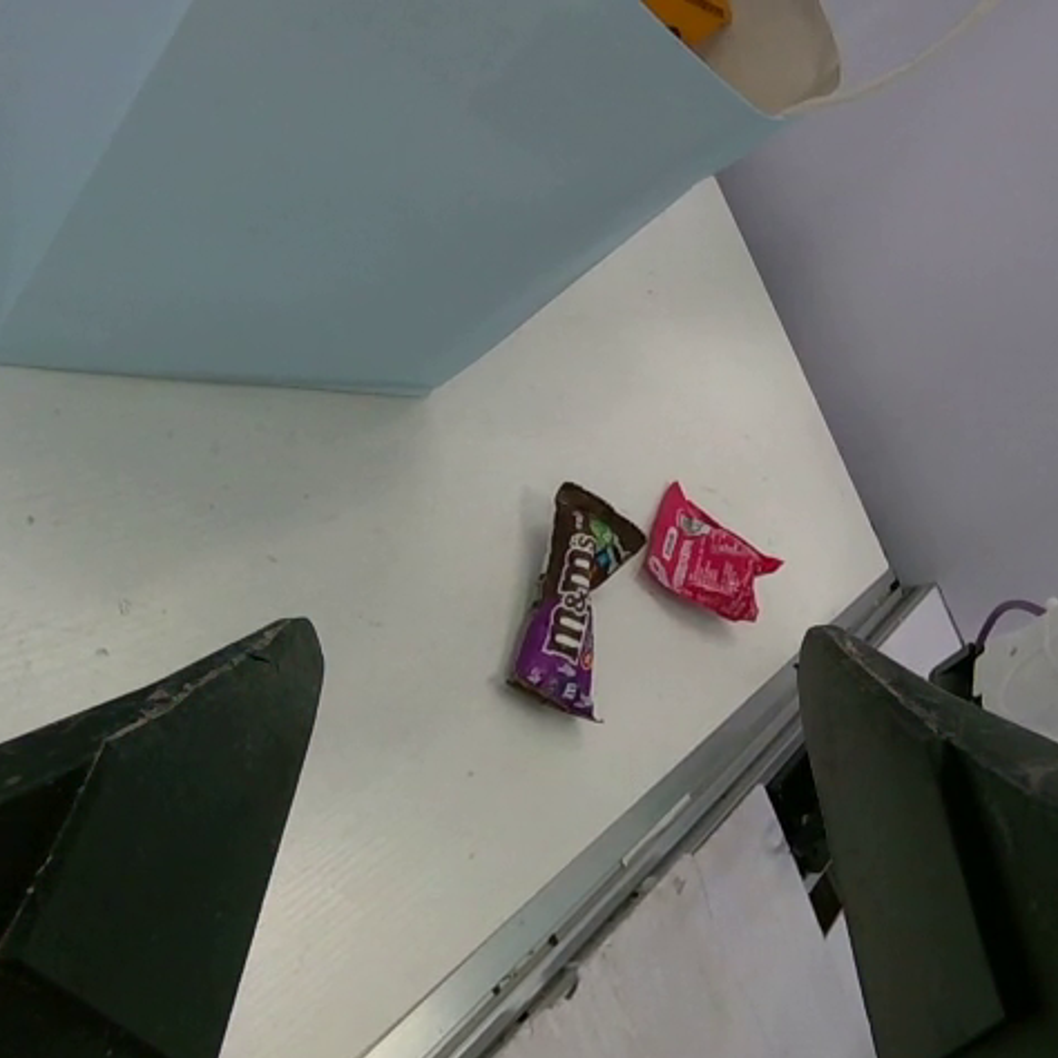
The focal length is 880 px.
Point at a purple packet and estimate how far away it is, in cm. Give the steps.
Position in the image: (590, 545)
Edges: (551, 704), (604, 504)
Size in the image = √((604 − 551)² + (704 − 504)²) = 207 px
Actual size ≈ 11.9 cm
Depth = focal length × actual size / size in the image = 880 × 11.9 / 207 = 50.6 cm
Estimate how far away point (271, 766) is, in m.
0.129
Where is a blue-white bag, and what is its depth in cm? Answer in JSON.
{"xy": [257, 190], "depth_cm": 27.0}
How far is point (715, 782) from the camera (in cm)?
56.3
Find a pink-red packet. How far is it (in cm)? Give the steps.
Position in the image: (699, 559)
Edges: (654, 522), (755, 598)
Size in the image = √((755 − 654)² + (598 − 522)²) = 126 px
Actual size ≈ 8.5 cm
Depth = focal length × actual size / size in the image = 880 × 8.5 / 126 = 59.4 cm
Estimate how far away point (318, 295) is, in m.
0.340
